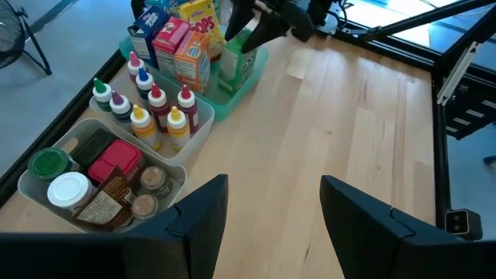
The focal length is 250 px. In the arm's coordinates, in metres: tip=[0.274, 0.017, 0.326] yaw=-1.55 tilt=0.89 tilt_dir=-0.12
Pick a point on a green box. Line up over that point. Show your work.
Green box: at (236, 62)
Where the gripper would land: (222, 260)
Gap right in the image ≈ 0.003 m
Gap up in the image ≈ 0.319 m
Image right, in the arm's axes = (cos(yaw), sin(yaw)) = (cos(-1.55), sin(-1.55)) = (0.021, -1.000)
Image up, in the arm's axes = (-sin(yaw), cos(yaw)) = (1.000, 0.021)
Move = gap right · image right + gap up · image up = 0.003 · (0.021, -1.000) + 0.319 · (1.000, 0.021) = (0.319, 0.004) m
New position = tip + move = (0.274, 0.017) + (0.319, 0.004) = (0.593, 0.021) m
Distance to move = √(0.319² + 0.004²) = 0.319 m
Lined up before the move (within 0.02 m)? 0.319 ≥ 0.02, so no
